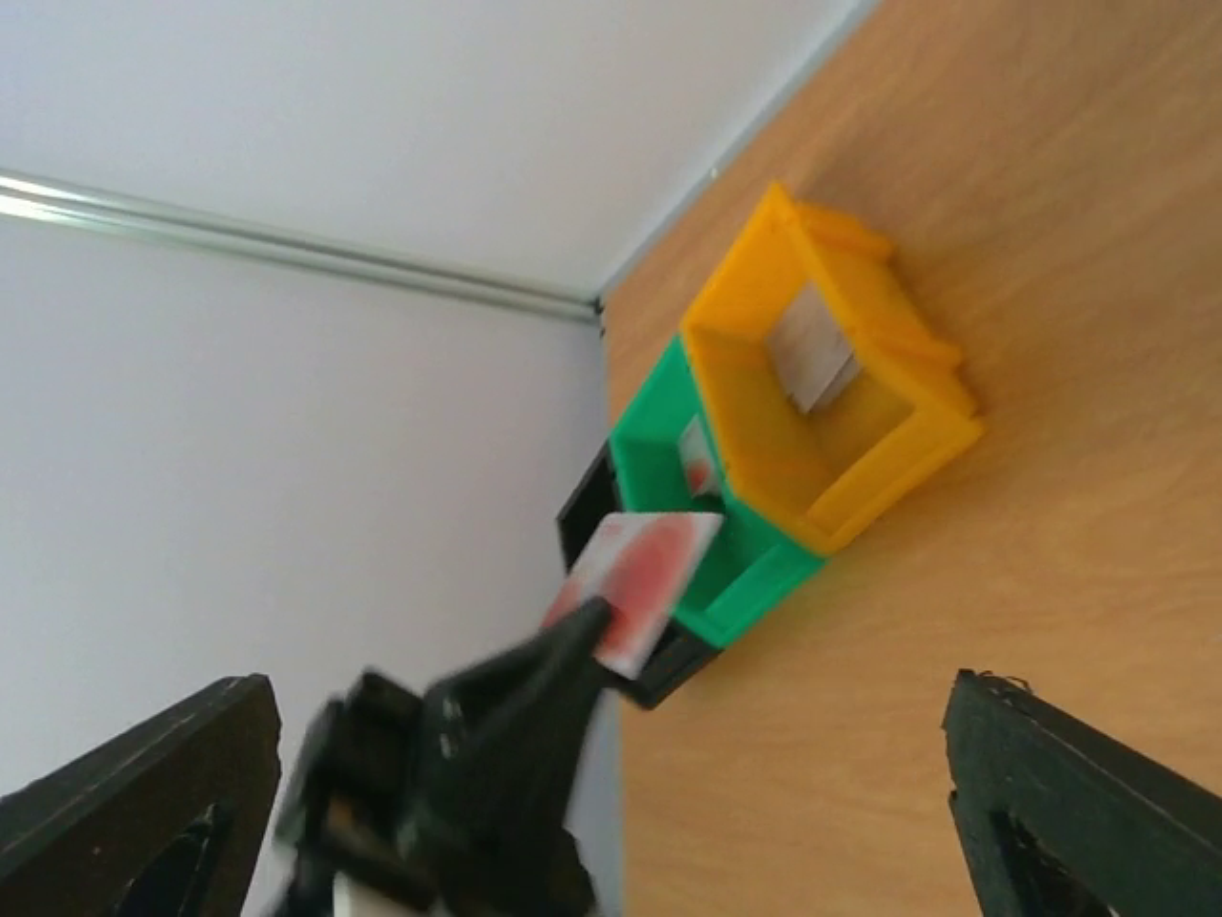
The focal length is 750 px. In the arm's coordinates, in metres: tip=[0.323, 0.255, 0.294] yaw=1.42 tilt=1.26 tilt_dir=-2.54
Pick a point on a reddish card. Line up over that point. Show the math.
Reddish card: pixel (638, 562)
Going straight down, the gripper lands: right of the picture
Gap right in the picture ≈ -0.136 m
Gap up in the picture ≈ 0.047 m
Picture right, in the arm's axes = (cos(yaw), sin(yaw)) = (cos(1.42), sin(1.42)) = (0.150, 0.989)
Picture up, in the arm's axes = (-sin(yaw), cos(yaw)) = (-0.989, 0.150)
Move = gap right × picture right + gap up × picture up = -0.136 × (0.150, 0.989) + 0.047 × (-0.989, 0.150) = (-0.067, -0.127) m
Target = tip + move = (0.323, 0.255) + (-0.067, -0.127) = (0.256, 0.128) m
Length of the move = √((-0.067)² + (-0.127)²) = 0.144 m
Lined up to begin with (within 0.02 m)? 0.144 ≥ 0.02, so no
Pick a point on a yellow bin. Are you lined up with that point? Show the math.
Yellow bin: pixel (778, 447)
Going straight down, the gripper lands: right of the picture
Gap right in the picture ≈ -0.258 m
Gap up in the picture ≈ 0.149 m
Picture right, in the arm's axes = (cos(yaw), sin(yaw)) = (cos(1.42), sin(1.42)) = (0.150, 0.989)
Picture up, in the arm's axes = (-sin(yaw), cos(yaw)) = (-0.989, 0.150)
Move = gap right × picture right + gap up × picture up = -0.258 × (0.150, 0.989) + 0.149 × (-0.989, 0.150) = (-0.186, -0.233) m
Target = tip + move = (0.323, 0.255) + (-0.186, -0.233) = (0.137, 0.022) m
Length of the move = √((-0.186)² + (-0.233)²) = 0.298 m
Lined up (within 0.02 m)? 0.298 ≥ 0.02, so no
